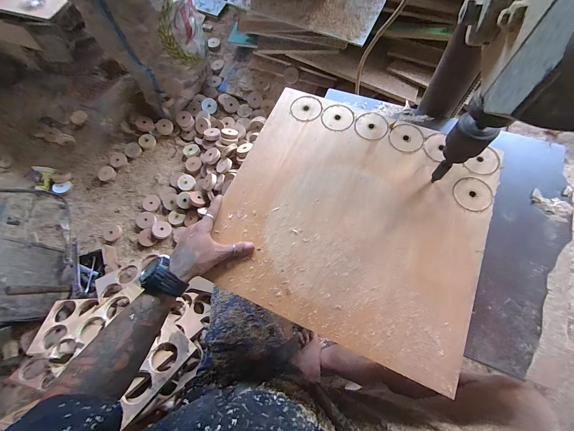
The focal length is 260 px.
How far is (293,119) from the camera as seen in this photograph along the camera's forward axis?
54.7cm

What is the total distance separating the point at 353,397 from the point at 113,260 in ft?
2.947

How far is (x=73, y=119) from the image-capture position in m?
1.102

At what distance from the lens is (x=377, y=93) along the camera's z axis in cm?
105.0

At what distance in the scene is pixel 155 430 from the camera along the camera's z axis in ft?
0.900

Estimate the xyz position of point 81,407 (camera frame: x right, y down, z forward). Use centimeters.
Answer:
(-22.6, 21.2, 28.7)

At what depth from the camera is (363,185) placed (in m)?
0.483

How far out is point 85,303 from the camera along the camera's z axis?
2.808 feet

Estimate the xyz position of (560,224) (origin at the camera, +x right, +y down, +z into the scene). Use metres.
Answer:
(0.478, 0.015, 0.456)

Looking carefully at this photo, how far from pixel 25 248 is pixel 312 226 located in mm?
976

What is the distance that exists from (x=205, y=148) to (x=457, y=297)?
3.213 feet

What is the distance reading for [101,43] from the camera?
95.6cm

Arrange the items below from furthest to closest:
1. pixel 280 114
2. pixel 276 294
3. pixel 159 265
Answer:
pixel 280 114 > pixel 276 294 > pixel 159 265

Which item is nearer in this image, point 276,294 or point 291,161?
point 276,294

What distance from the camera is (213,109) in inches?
44.93

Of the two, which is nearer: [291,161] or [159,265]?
[159,265]

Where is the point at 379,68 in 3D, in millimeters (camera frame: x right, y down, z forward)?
(391, -622, 1102)

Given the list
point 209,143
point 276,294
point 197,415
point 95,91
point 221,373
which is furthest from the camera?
point 95,91

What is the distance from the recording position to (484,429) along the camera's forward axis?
1.316 ft

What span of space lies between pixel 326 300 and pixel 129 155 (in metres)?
1.059

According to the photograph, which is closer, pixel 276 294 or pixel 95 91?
pixel 276 294

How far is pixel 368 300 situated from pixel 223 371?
0.982 ft

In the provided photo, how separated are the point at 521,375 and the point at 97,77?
1.725 metres
